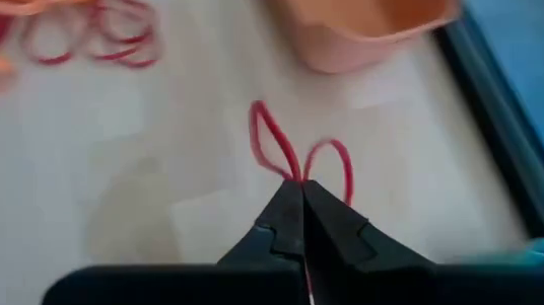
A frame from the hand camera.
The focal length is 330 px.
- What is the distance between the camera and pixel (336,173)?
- Approx. 24 centimeters
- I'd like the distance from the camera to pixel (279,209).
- Approx. 8 centimeters
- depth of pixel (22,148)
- Approx. 19 centimeters
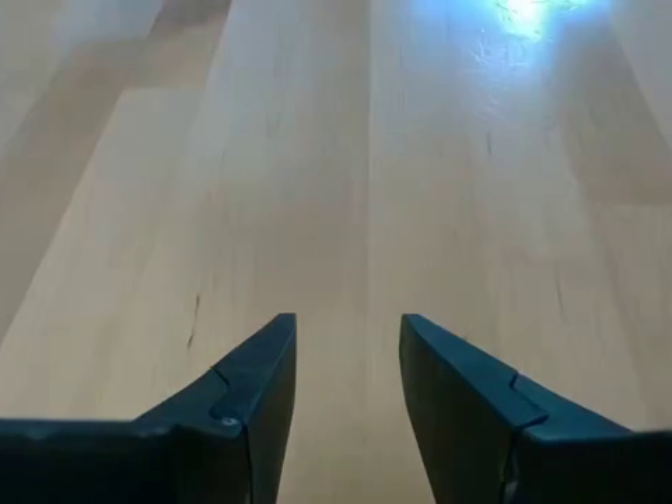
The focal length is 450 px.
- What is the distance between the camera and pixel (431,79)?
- Approx. 26 centimeters
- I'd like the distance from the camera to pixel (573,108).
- Approx. 24 centimeters
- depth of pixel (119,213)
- Approx. 20 centimeters
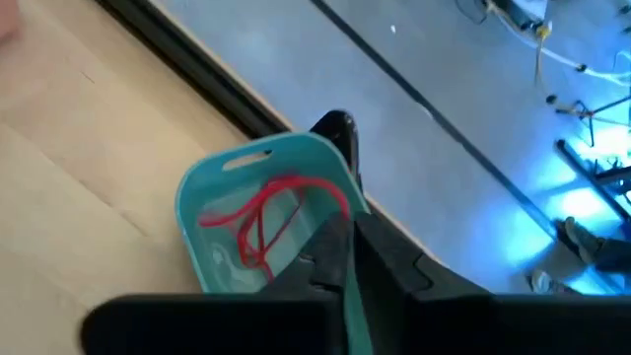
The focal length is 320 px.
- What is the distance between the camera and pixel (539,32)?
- Approx. 238 centimeters
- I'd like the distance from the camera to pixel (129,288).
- Approx. 20 centimeters
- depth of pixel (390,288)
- Approx. 6 centimeters
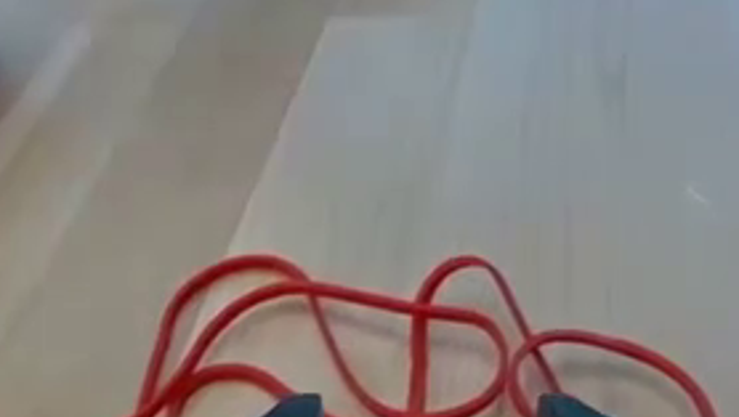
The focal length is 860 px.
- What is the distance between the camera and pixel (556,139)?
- Approx. 23 centimeters
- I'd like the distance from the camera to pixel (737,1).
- Approx. 26 centimeters
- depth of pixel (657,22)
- Approx. 26 centimeters
